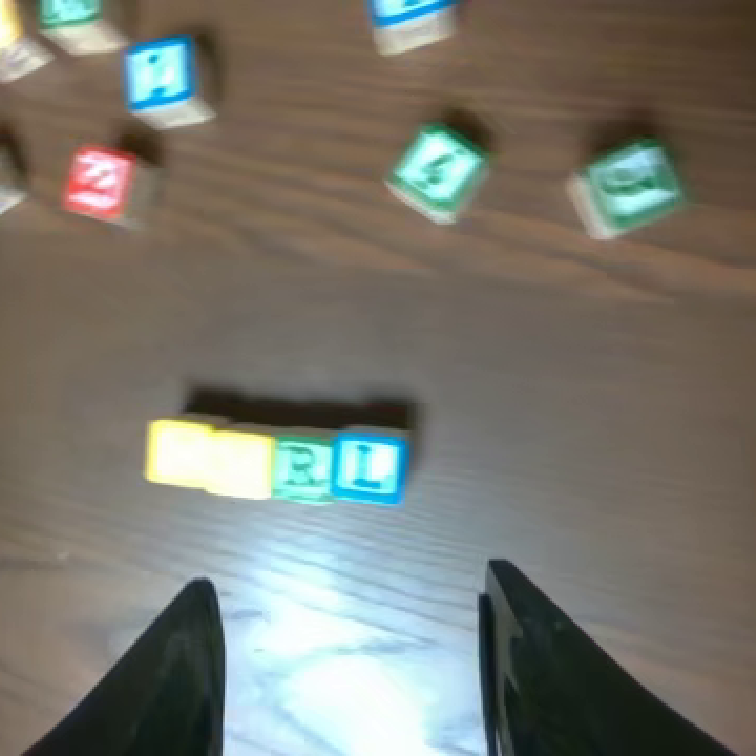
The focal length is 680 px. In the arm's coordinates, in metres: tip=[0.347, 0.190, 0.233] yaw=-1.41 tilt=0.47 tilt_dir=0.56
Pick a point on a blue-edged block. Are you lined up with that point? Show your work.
Blue-edged block: at (368, 450)
Spot straight below the gripper: (430, 446)
Offset right in the image ~ -0.026 m
Offset up in the image ~ 0.000 m
Image right, in the arm's axes = (cos(yaw), sin(yaw)) = (cos(-1.41), sin(-1.41)) = (0.160, -0.987)
Image up, in the arm's axes = (-sin(yaw), cos(yaw)) = (0.987, 0.160)
Move = offset right * image right + offset up * image up = -0.026 * (0.160, -0.987) + 0.000 * (0.987, 0.160) = (-0.004, 0.026) m
Target = tip + move = (0.347, 0.190) + (-0.004, 0.026) = (0.343, 0.216) m
Length of the move = sqrt((-0.004)**2 + 0.026**2) = 0.026 m
Lined up (within 0.02 m)? 0.026 >= 0.02, so no
